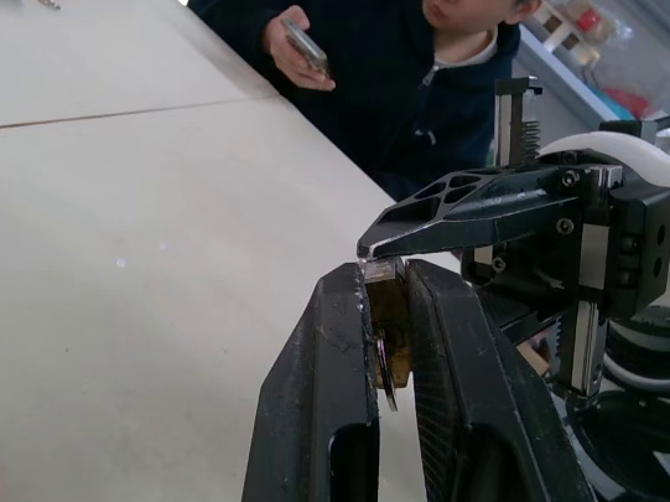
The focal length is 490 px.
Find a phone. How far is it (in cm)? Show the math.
Location: (305, 47)
Endpoints: (282, 22), (328, 69)
Size in pixels = √((328 - 282)² + (69 - 22)²) = 66 px
Actual size ≈ 8.8 cm
Distance = focal length × actual size / size in pixels = 490 × 8.8 / 66 = 65.3 cm
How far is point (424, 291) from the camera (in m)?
0.083
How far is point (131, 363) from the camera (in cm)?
20.9
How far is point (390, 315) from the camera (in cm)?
9.6
